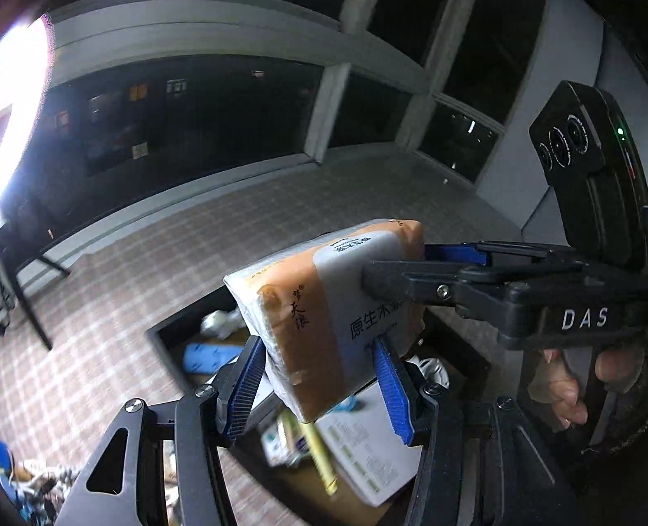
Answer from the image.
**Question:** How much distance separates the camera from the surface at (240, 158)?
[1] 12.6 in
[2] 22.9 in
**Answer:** 2

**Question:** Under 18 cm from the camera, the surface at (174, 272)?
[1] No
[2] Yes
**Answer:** 1

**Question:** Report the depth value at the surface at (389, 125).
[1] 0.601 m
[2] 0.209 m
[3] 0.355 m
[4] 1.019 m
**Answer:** 4

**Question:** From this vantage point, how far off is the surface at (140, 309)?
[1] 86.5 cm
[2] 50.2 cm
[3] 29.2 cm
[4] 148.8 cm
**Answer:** 3

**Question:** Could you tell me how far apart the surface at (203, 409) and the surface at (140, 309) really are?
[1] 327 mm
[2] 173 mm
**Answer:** 1

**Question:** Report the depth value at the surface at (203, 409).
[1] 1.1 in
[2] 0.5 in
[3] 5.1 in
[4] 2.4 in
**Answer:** 4

